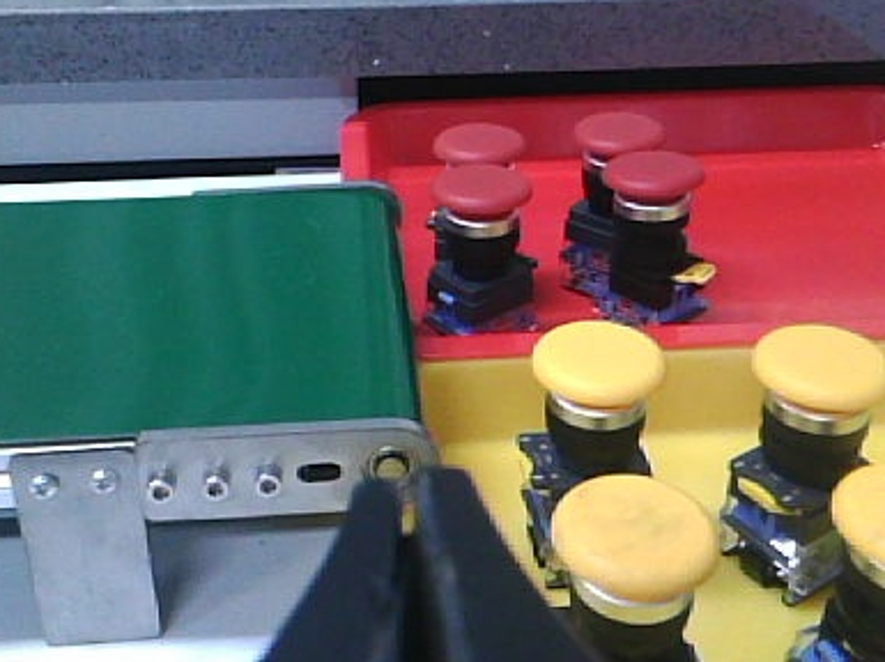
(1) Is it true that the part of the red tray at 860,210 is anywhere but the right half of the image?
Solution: no
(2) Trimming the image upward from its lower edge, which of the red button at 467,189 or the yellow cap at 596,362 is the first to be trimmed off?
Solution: the yellow cap
